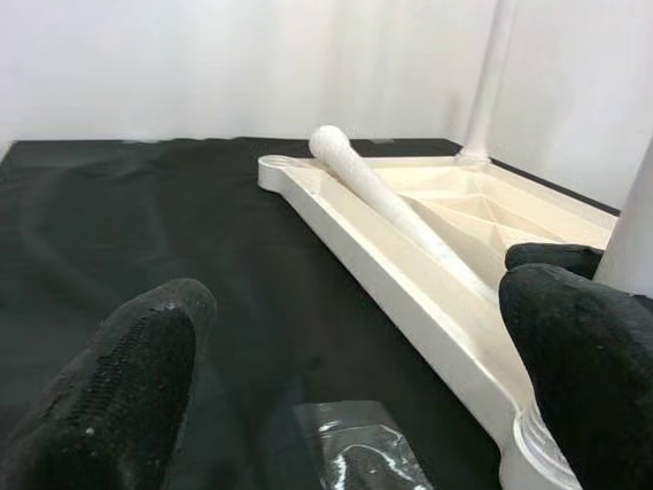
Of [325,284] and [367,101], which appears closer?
[325,284]

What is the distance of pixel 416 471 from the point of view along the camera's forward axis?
0.247 metres

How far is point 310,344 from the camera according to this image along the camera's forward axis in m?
0.332

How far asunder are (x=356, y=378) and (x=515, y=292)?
227 mm

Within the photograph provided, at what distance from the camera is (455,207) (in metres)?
0.575

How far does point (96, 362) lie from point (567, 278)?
8.1cm

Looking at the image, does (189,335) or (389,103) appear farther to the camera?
(389,103)

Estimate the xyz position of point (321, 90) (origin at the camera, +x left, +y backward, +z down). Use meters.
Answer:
(0.009, -0.843, -0.283)

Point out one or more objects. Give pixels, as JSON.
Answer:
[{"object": "loose leg", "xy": [387, 195]}]

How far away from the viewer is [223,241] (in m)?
0.450

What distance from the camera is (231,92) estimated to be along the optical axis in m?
0.788

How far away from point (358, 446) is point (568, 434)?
19.8cm

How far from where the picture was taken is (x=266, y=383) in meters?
0.294

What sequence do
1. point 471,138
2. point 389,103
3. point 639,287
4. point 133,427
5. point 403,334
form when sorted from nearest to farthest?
point 133,427
point 639,287
point 403,334
point 471,138
point 389,103

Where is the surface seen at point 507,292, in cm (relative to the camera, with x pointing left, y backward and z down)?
(-3.8, -9.8, 1.0)

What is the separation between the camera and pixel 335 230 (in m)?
0.427

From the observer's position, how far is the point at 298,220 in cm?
50.9

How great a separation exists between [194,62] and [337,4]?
10.28 inches
